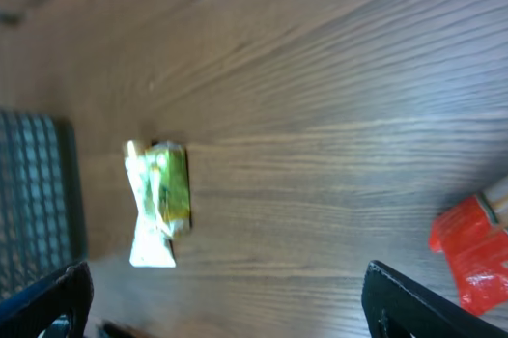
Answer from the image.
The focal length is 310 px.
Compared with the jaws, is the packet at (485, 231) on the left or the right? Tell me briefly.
Right, judging by the image.
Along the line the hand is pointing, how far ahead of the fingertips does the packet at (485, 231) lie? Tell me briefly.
11.5 cm ahead.
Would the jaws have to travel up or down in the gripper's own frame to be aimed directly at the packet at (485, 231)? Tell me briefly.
It's down.
